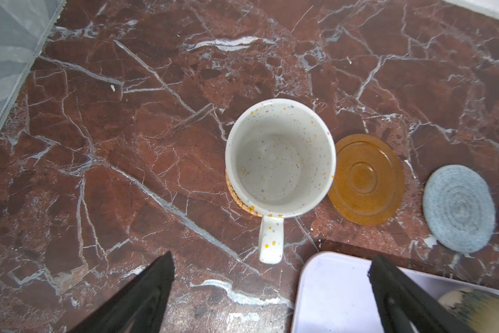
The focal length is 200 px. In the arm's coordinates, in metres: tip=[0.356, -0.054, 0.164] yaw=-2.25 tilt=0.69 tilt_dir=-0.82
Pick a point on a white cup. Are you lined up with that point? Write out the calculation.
White cup: at (281, 153)
Where the gripper would land, going straight down: (259, 240)
Error right in the picture ≈ 0.032 m
Error up in the picture ≈ 0.081 m
Picture right, in the arm's axes = (cos(yaw), sin(yaw)) = (cos(-2.25), sin(-2.25)) = (-0.628, -0.778)
Picture up, in the arm's axes = (-sin(yaw), cos(yaw)) = (0.778, -0.628)
Move = error right × picture right + error up × picture up = 0.032 × (-0.628, -0.778) + 0.081 × (0.778, -0.628) = (0.043, -0.076) m
Target = tip + move = (0.356, -0.054) + (0.043, -0.076) = (0.399, -0.130) m
Length of the move = √(0.043² + (-0.076)²) = 0.087 m
Lined up (within 0.02 m)? 0.087 ≥ 0.02, so no
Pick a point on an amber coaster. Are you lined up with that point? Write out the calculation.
Amber coaster: at (367, 190)
Where the gripper would land, going straight down: (259, 240)
Error right in the picture ≈ 0.146 m
Error up in the picture ≈ 0.040 m
Picture right, in the arm's axes = (cos(yaw), sin(yaw)) = (cos(-2.25), sin(-2.25)) = (-0.628, -0.778)
Picture up, in the arm's axes = (-sin(yaw), cos(yaw)) = (0.778, -0.628)
Move = error right × picture right + error up × picture up = 0.146 × (-0.628, -0.778) + 0.040 × (0.778, -0.628) = (-0.061, -0.139) m
Target = tip + move = (0.356, -0.054) + (-0.061, -0.139) = (0.295, -0.193) m
Length of the move = √((-0.061)² + (-0.139)²) = 0.152 m
Lined up (within 0.02 m)? 0.152 ≥ 0.02, so no
